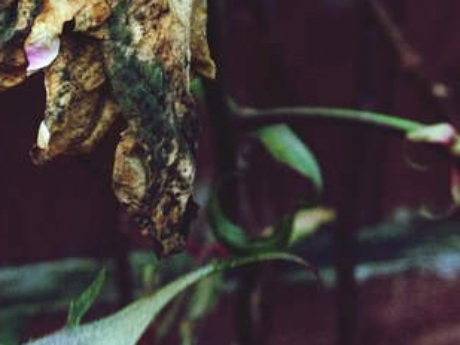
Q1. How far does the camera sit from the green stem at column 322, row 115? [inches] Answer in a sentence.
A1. The range from the camera to the green stem at column 322, row 115 is 6.4 in.

